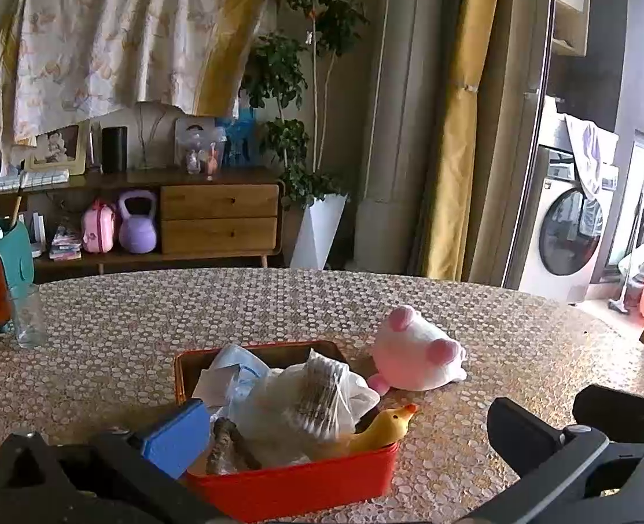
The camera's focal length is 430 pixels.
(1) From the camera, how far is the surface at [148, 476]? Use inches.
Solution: 2.7 inches
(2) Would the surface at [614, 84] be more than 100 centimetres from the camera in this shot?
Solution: yes
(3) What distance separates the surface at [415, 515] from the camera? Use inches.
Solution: 13.1 inches
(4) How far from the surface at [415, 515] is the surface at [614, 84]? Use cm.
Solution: 255.7 centimetres
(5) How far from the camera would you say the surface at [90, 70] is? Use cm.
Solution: 157.1 centimetres
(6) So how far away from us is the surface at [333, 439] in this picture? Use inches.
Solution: 13.6 inches
